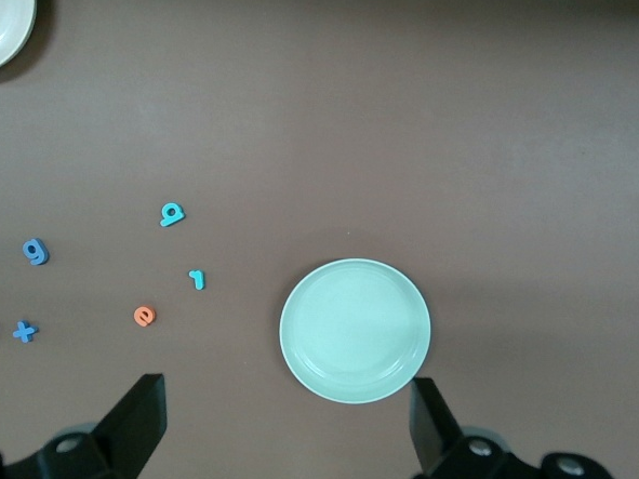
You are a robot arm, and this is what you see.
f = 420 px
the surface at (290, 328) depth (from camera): 55.9 cm
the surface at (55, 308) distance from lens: 57.1 cm
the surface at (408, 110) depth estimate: 53.8 cm
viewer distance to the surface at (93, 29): 52.6 cm
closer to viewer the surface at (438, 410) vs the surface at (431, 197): the surface at (438, 410)
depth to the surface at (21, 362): 58.1 cm
